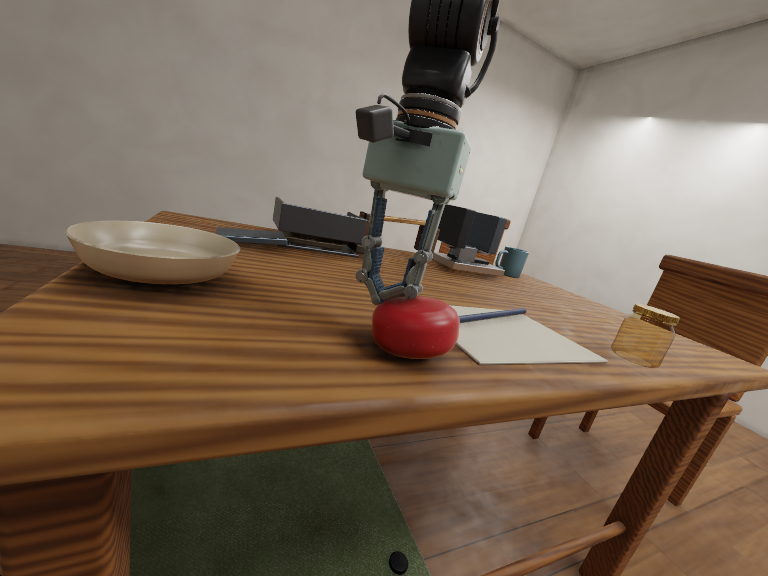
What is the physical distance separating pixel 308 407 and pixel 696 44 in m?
3.98

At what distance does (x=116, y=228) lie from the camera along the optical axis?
422 millimetres

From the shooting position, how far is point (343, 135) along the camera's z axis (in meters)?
2.74

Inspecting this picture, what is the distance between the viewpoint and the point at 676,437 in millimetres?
747

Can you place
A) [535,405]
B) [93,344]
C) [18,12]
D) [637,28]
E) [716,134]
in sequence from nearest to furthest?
[93,344], [535,405], [18,12], [716,134], [637,28]

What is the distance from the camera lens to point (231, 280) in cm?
45.8

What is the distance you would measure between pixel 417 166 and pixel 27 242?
310.9cm

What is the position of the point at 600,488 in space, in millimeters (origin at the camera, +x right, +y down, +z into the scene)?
(853, 790, 1261)

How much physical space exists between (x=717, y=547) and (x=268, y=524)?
59.96 inches

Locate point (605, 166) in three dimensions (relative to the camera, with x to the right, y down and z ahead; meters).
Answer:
(2.135, -1.171, 3.084)

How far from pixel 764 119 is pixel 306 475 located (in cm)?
351.0

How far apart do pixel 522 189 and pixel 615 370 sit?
12.020 ft

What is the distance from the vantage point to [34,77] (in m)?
1.95

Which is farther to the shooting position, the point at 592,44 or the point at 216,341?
the point at 592,44

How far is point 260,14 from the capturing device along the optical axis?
2255 mm

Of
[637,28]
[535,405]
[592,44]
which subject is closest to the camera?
[535,405]

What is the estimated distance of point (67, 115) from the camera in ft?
6.74

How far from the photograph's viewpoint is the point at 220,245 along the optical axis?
0.47 meters

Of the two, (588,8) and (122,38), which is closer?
(122,38)

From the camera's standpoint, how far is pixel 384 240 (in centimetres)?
322.3

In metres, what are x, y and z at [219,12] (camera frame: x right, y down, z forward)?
(-1.115, -1.867, 2.168)

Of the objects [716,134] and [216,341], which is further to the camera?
[716,134]

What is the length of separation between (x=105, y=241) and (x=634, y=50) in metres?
4.16
